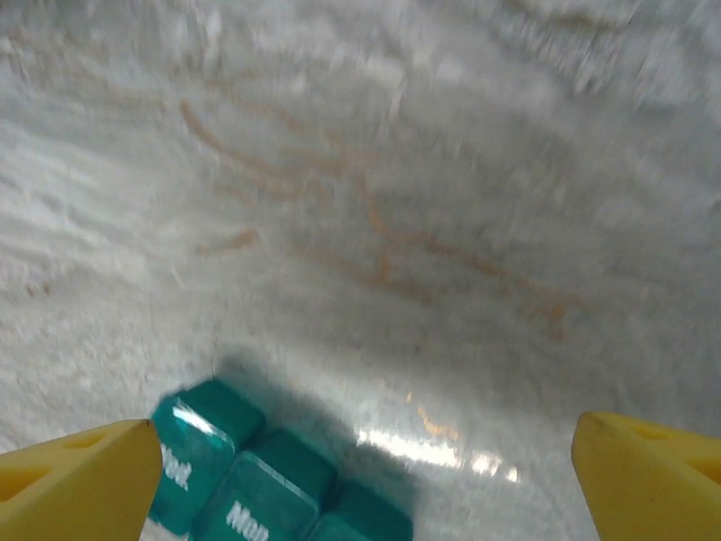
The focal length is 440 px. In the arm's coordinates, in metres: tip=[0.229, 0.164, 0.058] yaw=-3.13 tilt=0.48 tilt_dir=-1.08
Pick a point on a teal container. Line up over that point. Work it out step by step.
Teal container: at (204, 422)
Where the gripper would land: (400, 382)
Gap right in the image ≈ -0.054 m
Gap up in the image ≈ -0.008 m
Image right, in the arm's axes = (cos(yaw), sin(yaw)) = (cos(-3.13), sin(-3.13)) = (-1.000, -0.012)
Image up, in the arm's axes = (-sin(yaw), cos(yaw)) = (0.012, -1.000)
Move = gap right · image right + gap up · image up = -0.054 · (-1.000, -0.012) + (-0.008) · (0.012, -1.000) = (0.054, 0.009) m
Target = tip + move = (0.229, 0.164) + (0.054, 0.009) = (0.283, 0.173) m
Length of the move = √(0.054² + 0.009²) = 0.055 m
Lined up before moving (within 0.02 m)? 0.055 ≥ 0.02, so no
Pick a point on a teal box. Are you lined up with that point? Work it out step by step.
Teal box: at (358, 517)
Where the gripper would land: (400, 382)
Gap right in the image ≈ -0.010 m
Gap up in the image ≈ -0.036 m
Image right, in the arm's axes = (cos(yaw), sin(yaw)) = (cos(-3.13), sin(-3.13)) = (-1.000, -0.012)
Image up, in the arm's axes = (-sin(yaw), cos(yaw)) = (0.012, -1.000)
Move = gap right · image right + gap up · image up = -0.010 · (-1.000, -0.012) + (-0.036) · (0.012, -1.000) = (0.010, 0.036) m
Target = tip + move = (0.229, 0.164) + (0.010, 0.036) = (0.239, 0.200) m
Length of the move = √(0.010² + 0.036²) = 0.037 m
Lined up (within 0.02 m)? 0.037 ≥ 0.02, so no
